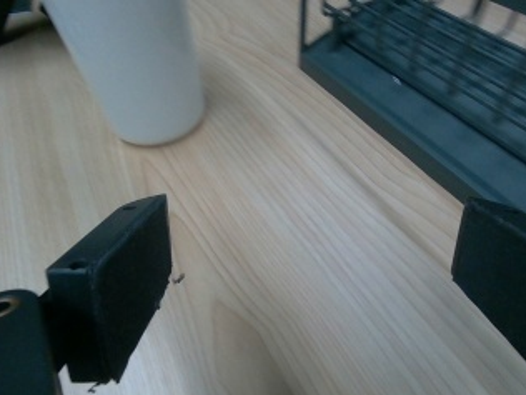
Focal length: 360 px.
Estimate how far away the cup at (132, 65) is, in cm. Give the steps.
Real size ≈ 6.1 cm
Endpoints: (84, 76), (193, 53)
Size in pixels = √((193 - 84)² + (76 - 53)²) = 111 px
Distance from the camera = focal length × real size / size in pixels = 360 × 6.1 / 111 = 19.8 cm
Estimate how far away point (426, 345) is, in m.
0.15
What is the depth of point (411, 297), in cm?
16.4
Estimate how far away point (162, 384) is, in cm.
14.4
